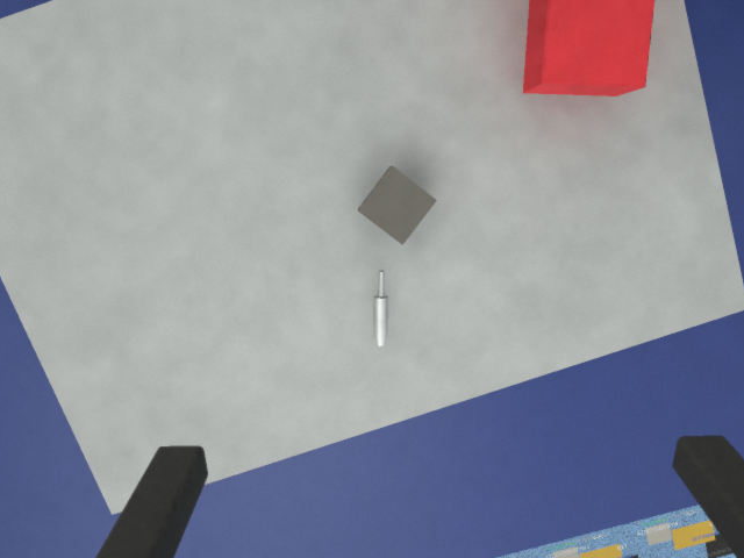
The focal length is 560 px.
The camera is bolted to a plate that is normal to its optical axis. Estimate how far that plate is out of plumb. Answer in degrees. 80
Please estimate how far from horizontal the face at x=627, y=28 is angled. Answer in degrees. 0
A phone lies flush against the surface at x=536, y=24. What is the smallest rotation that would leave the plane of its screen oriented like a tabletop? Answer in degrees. 90
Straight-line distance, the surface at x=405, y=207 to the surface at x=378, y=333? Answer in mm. 89
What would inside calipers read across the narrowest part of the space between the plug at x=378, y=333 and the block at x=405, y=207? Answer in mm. 23
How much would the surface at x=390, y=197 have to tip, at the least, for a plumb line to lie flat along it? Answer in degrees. 90
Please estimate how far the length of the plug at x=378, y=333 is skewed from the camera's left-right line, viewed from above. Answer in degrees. 89
